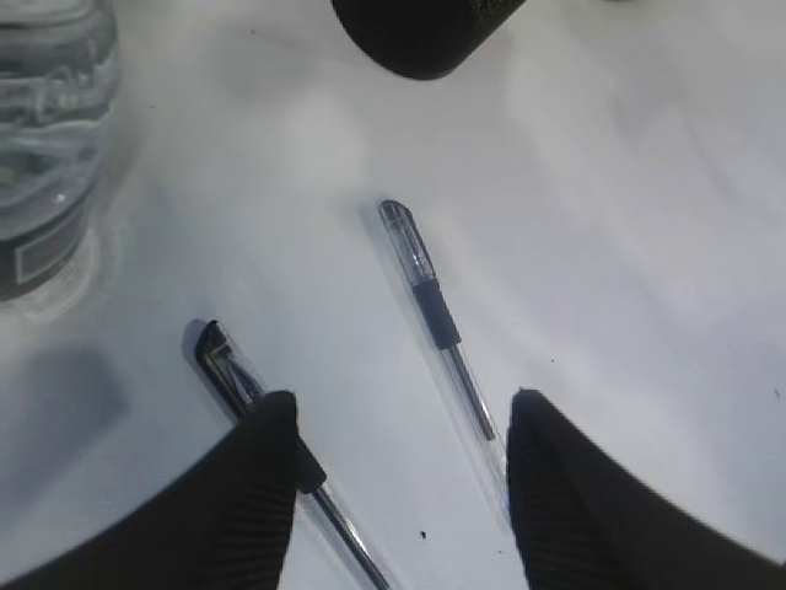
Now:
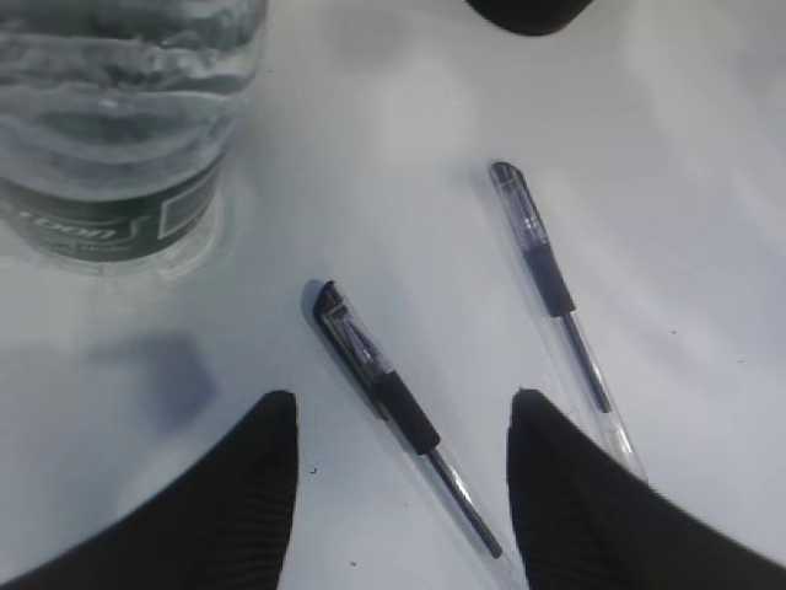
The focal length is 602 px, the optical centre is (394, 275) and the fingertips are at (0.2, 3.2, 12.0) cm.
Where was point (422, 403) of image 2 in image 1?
[307, 440]
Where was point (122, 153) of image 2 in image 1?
out of view
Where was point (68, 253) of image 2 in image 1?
out of view
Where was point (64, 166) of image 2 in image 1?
out of view
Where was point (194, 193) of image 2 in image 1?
[53, 237]
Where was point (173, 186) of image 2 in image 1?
[24, 233]
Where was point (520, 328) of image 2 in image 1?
[408, 361]
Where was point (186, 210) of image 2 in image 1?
[47, 254]
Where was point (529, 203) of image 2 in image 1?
[417, 240]
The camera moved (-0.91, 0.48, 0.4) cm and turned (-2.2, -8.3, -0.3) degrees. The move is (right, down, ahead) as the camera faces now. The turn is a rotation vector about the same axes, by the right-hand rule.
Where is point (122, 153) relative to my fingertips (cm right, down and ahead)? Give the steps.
In image 1: out of view, so can't triangulate
Depth by eye ≈ 10.2 cm
Right of the camera = (x − centre x) × depth / focal length = (122 − 394) × 10.2 / 602 = -4.6 cm
Down from the camera = (y − centre y) × depth / focal length = (153 − 275) × 10.2 / 602 = -2.1 cm
From the fingertips = (right, down, depth) − fingertips = (-4.6, -2.1, 10.2) − (0.2, 3.2, 12.0) = (-4.8, -5.3, -1.8) cm
Is that point where the fingertips would close? no
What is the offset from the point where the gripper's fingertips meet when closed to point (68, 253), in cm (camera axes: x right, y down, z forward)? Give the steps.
In image 1: out of view, so can't triangulate
Depth by eye ≈ 15.9 cm
Right of the camera = (x − centre x) × depth / focal length = (68 − 394) × 15.9 / 602 = -8.6 cm
Down from the camera = (y − centre y) × depth / focal length = (253 − 275) × 15.9 / 602 = -0.6 cm
From the fingertips = (right, down, depth) − fingertips = (-8.6, -0.6, 15.9) − (0.2, 3.2, 12.0) = (-8.8, -3.8, 3.9) cm
Is that point where the fingertips would close? no
